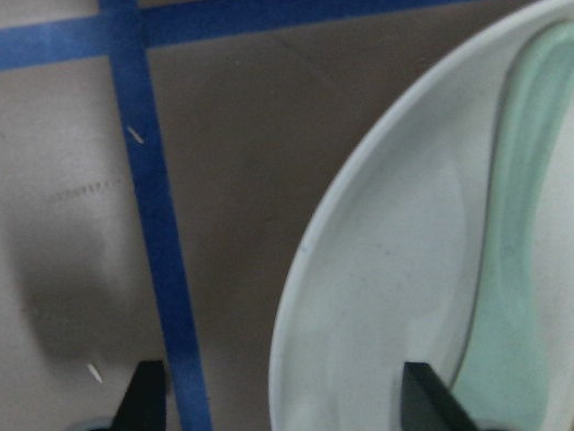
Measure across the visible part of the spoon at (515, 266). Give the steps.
Actual span ≈ 14.2 cm
Endpoints: (496, 420), (545, 30)
Apparent span = √((545 − 496)² + (420 − 30)²) = 393 px
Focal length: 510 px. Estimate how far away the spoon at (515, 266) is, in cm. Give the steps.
Depth = focal length × actual span ÷ apparent span = 510 × 14.2 ÷ 393 = 18.4 cm
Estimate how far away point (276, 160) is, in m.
0.16
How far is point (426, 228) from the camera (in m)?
0.17
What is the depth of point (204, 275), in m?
0.17
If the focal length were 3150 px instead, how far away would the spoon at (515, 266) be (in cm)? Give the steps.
Depth = focal length × actual span ÷ apparent span = 3150 × 14.2 ÷ 393 = 113.8 cm
